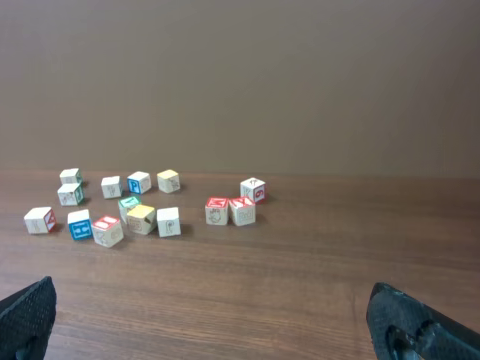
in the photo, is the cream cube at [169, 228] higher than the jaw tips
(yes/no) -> Yes.
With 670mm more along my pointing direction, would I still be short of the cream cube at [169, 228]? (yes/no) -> no
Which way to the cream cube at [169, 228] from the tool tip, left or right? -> I'd say left.
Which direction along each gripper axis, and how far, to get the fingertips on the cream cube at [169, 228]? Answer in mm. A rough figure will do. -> Move 62mm left, 181mm down and 314mm forward.
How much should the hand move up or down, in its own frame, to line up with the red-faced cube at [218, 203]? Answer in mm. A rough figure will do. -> You'd move 159mm down.
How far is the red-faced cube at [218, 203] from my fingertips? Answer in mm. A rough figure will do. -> 381mm, roughly.
